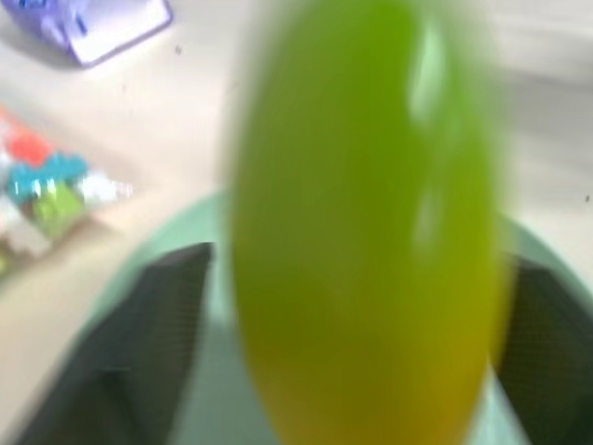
Point 88,219 sits 8 inches from the camera.
Point 250,189 sits 3 inches from the camera.
Point 137,306 sits 3 inches from the camera.
Point 287,34 sits 3 inches from the camera.
Point 74,81 sits 12 inches from the camera.
